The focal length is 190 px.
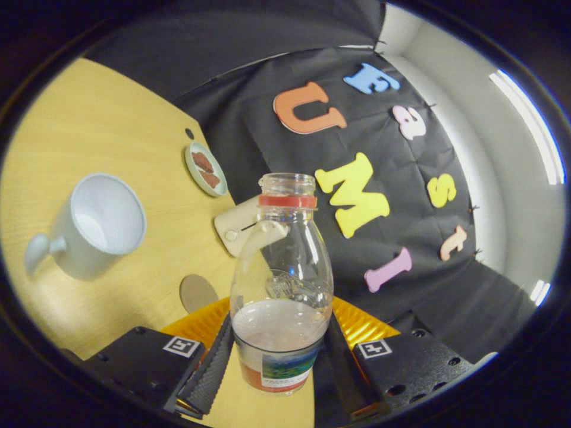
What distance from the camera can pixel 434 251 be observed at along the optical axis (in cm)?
88.0

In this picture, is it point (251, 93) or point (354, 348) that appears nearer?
point (354, 348)

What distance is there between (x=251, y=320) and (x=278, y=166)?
0.735 meters

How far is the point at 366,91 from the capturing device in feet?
2.517

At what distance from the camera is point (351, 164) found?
795 millimetres

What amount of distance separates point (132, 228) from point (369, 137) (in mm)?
951

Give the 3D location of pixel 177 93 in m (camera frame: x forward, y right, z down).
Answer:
(0.663, -0.519, -0.687)

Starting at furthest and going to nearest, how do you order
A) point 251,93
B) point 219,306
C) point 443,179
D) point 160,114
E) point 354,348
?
point 443,179 → point 251,93 → point 160,114 → point 219,306 → point 354,348

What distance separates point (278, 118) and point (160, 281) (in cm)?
80.3

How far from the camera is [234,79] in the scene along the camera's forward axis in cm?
71.2

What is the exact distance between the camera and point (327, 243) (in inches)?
32.06

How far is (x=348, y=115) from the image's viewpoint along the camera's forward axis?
77.3 centimetres

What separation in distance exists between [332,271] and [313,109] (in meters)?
0.848

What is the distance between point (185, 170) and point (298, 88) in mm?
714

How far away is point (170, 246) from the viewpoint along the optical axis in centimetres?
25.3

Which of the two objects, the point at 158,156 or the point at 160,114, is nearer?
the point at 158,156

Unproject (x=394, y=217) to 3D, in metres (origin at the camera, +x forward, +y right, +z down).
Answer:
(0.838, 0.526, 0.013)

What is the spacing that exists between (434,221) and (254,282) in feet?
3.787

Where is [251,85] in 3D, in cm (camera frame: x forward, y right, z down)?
(72.1, -15.5, -69.9)

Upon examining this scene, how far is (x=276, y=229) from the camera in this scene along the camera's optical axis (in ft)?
0.323

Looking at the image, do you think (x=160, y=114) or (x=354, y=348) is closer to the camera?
(x=354, y=348)

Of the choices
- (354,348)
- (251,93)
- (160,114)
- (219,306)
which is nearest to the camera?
(354,348)

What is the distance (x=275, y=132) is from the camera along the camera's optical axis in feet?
2.468
